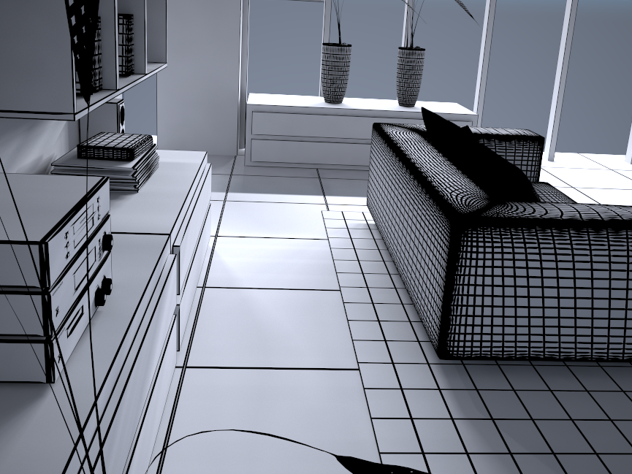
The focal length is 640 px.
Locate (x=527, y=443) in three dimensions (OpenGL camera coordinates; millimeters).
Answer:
(585, -567, -1840)

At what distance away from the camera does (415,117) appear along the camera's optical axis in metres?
4.57

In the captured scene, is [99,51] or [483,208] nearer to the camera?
[483,208]

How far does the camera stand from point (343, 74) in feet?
15.2

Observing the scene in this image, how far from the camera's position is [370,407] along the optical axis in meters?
1.96

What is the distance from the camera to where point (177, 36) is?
4.56 metres

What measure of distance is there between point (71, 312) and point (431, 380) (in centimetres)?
123

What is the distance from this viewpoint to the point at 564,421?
1.95m

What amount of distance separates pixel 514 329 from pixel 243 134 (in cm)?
345

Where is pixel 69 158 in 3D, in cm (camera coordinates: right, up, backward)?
(-89, 28, -230)

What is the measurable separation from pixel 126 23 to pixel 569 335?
6.82 ft

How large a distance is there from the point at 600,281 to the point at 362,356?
2.63ft

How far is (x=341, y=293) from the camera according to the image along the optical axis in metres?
2.68

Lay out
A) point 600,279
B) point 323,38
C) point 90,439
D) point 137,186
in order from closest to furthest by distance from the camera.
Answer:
point 90,439, point 600,279, point 137,186, point 323,38

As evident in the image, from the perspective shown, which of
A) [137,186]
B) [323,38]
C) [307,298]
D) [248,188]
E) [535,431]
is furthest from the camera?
[323,38]

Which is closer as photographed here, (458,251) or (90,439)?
(90,439)

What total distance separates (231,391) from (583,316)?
1.13 metres

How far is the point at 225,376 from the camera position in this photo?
207cm

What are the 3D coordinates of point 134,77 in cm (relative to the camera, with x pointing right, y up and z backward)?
(-78, 69, -272)

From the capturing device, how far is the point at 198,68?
4.65m

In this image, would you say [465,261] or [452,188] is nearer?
[465,261]

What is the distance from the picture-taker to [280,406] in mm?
1942

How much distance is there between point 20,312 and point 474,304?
53.4 inches
